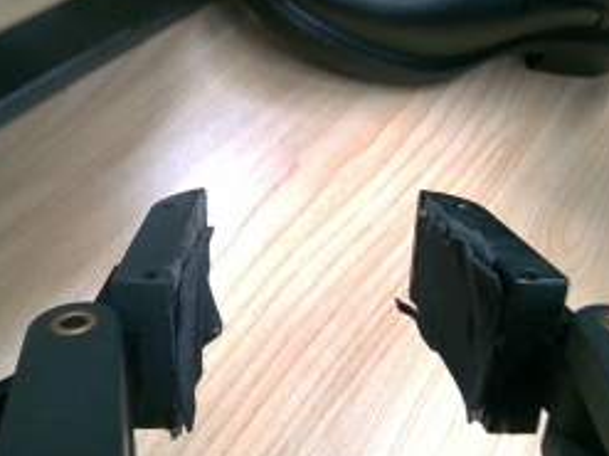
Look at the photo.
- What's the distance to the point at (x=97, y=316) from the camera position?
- 7.2 centimetres
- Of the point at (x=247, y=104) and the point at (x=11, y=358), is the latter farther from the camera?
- No
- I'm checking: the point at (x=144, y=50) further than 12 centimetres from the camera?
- Yes
